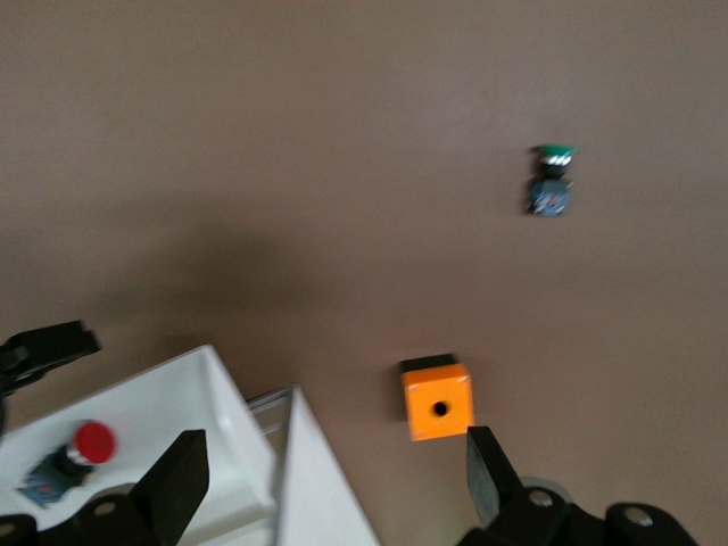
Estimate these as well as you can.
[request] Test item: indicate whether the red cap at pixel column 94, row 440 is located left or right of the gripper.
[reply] Left.
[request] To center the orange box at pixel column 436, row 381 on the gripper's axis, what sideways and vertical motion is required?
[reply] Right: 9 cm, then down: 10 cm.
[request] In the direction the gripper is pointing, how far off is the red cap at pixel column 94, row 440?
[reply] 21 cm.
